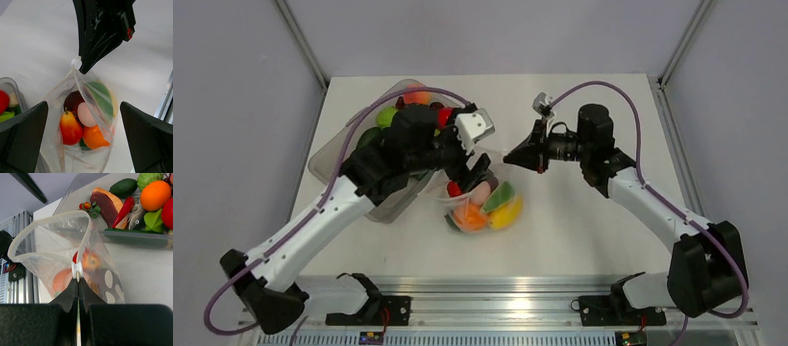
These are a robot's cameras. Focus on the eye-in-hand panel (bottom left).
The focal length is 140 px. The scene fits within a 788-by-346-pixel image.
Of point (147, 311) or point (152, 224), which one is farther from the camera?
point (152, 224)

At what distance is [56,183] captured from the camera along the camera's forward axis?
667mm

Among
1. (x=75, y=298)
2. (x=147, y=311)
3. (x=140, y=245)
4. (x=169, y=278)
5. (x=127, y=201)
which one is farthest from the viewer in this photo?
(x=127, y=201)

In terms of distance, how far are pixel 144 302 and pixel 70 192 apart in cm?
45.7

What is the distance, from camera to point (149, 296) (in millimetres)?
343

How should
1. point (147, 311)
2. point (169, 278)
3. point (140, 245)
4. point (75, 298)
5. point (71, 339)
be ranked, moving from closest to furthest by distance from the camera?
point (147, 311) → point (71, 339) → point (75, 298) → point (169, 278) → point (140, 245)

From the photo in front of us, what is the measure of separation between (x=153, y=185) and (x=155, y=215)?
0.08m

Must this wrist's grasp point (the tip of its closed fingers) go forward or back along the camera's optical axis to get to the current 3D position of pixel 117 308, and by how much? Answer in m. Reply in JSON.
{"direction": "back", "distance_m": 0.115}

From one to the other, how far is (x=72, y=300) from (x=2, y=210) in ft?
2.60

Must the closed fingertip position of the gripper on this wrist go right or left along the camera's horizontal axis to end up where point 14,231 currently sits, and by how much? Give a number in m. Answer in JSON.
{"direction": "left", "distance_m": 0.341}

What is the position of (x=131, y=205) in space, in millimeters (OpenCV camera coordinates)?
(142, -171, 450)

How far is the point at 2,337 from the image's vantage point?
1.14 inches

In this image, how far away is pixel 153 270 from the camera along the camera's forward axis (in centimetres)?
37.0

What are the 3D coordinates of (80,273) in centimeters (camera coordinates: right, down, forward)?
(-0.5, 1.2, 12.9)

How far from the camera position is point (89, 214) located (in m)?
0.54

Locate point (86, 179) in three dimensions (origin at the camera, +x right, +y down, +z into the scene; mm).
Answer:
(2, -339, 596)

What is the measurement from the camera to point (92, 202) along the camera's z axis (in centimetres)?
54.7

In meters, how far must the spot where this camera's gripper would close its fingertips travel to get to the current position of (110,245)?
0.32

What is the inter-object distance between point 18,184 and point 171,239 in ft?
2.15

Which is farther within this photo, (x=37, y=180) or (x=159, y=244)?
(x=37, y=180)

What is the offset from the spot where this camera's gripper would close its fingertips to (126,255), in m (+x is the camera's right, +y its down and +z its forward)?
(0.124, -0.032, 0.267)

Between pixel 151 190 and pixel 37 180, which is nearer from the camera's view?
pixel 151 190

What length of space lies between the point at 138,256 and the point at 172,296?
0.13m

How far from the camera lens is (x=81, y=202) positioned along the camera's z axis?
0.59 metres

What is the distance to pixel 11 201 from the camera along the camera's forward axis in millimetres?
674

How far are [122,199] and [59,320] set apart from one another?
561mm

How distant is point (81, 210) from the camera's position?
53.5cm
